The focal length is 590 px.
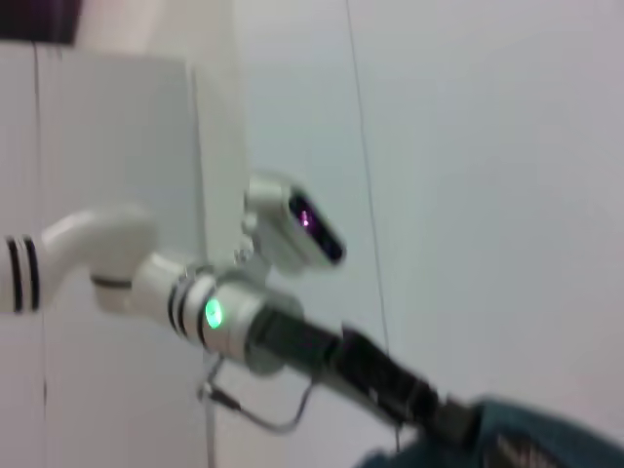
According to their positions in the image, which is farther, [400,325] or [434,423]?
[400,325]

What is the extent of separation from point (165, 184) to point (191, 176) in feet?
0.21

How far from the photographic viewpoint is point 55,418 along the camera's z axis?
122.7cm

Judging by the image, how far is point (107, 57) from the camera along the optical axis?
4.585ft

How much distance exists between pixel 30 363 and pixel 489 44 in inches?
43.66

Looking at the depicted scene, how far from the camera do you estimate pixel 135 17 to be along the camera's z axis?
182.2 cm

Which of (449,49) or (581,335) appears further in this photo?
(449,49)

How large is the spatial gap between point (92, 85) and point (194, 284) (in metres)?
1.15

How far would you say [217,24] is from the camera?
1.18 meters

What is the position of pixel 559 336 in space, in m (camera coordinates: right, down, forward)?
(0.197, 0.083, 0.488)

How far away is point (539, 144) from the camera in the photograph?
494mm

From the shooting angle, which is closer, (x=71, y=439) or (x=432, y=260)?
(x=432, y=260)

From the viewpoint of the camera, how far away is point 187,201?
4.640 ft

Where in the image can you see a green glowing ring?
[210, 315]

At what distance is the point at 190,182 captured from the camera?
142.6cm

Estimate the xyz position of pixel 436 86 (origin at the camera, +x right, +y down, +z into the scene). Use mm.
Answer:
(119, -152, 600)

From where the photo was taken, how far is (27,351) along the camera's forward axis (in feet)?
4.04

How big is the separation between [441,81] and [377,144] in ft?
0.42
